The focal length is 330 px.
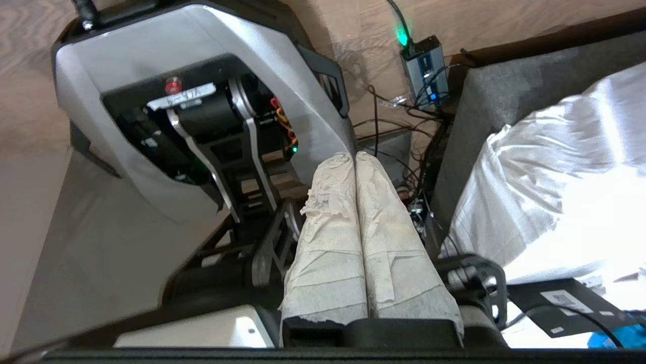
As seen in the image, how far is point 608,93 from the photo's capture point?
0.685 metres

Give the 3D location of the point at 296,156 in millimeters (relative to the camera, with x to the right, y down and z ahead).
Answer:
(-71, -68, 799)

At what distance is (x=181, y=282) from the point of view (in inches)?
20.48

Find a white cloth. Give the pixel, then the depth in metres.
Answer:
(554, 192), 0.637 metres

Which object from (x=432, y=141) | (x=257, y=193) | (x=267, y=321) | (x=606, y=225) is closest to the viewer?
(x=267, y=321)

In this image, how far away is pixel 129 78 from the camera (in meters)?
0.552

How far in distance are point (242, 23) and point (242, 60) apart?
0.064 metres

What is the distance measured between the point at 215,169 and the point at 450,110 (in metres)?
0.770

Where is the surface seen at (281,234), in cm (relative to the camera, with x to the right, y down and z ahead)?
(-10.1, 11.5, 75.0)

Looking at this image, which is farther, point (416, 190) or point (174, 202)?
point (416, 190)

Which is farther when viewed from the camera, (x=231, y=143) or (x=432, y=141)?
(x=432, y=141)

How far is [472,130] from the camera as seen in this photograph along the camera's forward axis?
86.6 centimetres

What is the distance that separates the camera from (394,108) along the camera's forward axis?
1.051 meters

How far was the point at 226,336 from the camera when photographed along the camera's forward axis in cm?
39.2

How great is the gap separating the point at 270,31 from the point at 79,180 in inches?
32.33

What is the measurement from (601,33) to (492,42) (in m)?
0.302

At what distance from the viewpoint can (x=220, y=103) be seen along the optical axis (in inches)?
26.90

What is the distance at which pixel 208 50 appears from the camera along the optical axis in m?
0.531
